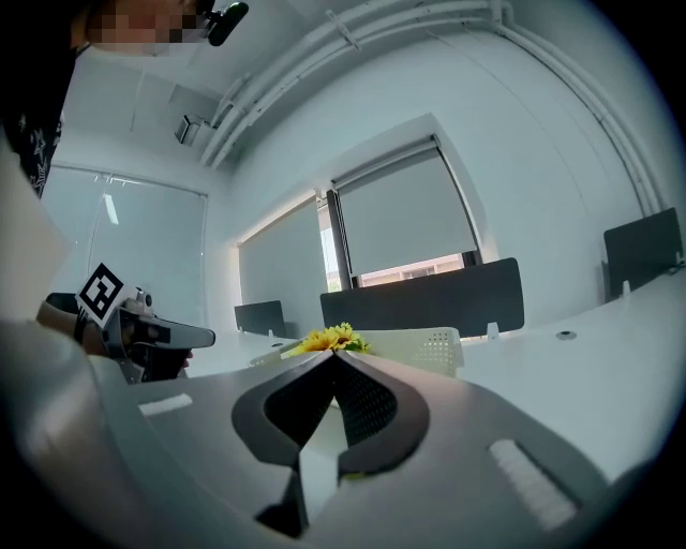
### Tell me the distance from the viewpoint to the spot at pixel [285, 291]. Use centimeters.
121.0 centimeters

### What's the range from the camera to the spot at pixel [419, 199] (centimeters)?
77.4 centimeters

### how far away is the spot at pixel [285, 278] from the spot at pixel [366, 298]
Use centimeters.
78.5 centimeters

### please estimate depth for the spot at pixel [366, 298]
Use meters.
0.633 meters

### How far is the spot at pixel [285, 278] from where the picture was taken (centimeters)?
121.0 centimeters

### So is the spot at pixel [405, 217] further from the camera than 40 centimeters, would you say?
yep

